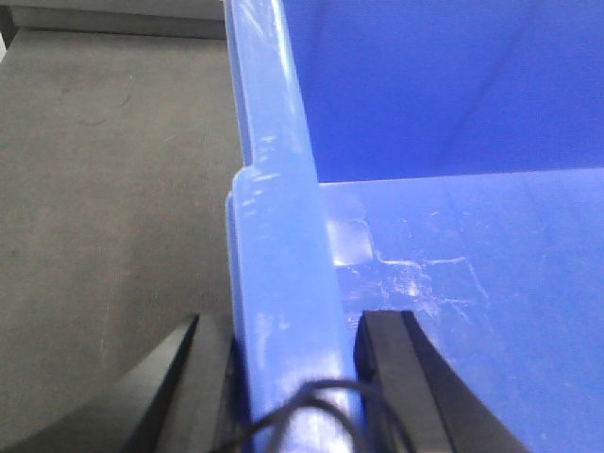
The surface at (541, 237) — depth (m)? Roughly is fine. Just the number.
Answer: 0.33
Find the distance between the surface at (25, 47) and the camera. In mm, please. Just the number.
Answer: 816
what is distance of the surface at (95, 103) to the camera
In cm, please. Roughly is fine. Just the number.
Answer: 75
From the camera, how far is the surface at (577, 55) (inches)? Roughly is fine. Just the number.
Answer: 10
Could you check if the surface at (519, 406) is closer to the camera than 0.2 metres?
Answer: no
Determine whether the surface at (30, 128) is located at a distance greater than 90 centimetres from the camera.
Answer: no
